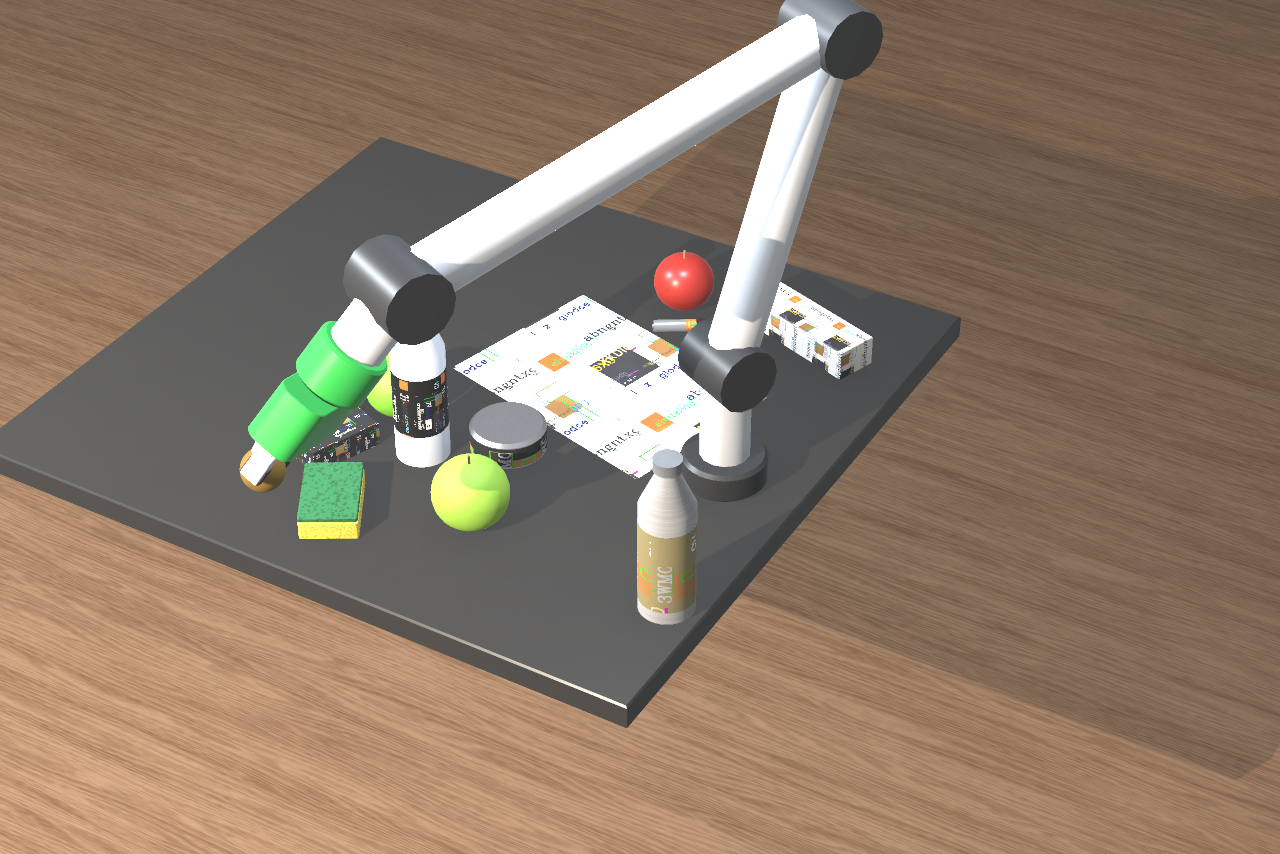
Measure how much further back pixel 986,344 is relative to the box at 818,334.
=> 1.24 metres
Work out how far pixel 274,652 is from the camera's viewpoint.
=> 3.57 metres
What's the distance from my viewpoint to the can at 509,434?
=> 2.78 metres
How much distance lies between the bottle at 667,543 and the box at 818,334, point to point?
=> 0.50 metres
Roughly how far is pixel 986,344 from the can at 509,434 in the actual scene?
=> 1.56 metres
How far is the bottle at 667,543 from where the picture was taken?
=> 2.52 metres
